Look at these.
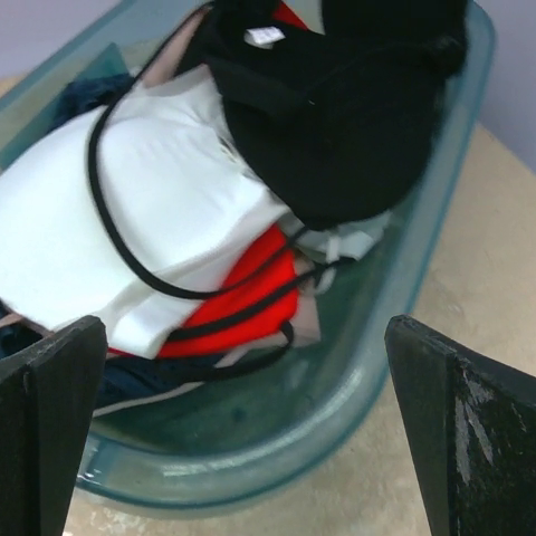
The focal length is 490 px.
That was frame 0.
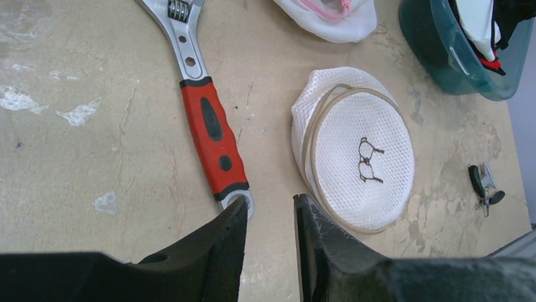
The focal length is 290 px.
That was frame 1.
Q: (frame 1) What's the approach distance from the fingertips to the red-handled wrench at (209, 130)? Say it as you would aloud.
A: Ten centimetres.
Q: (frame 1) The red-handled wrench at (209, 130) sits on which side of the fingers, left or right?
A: Left.
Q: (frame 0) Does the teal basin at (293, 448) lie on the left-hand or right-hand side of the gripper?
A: Right.
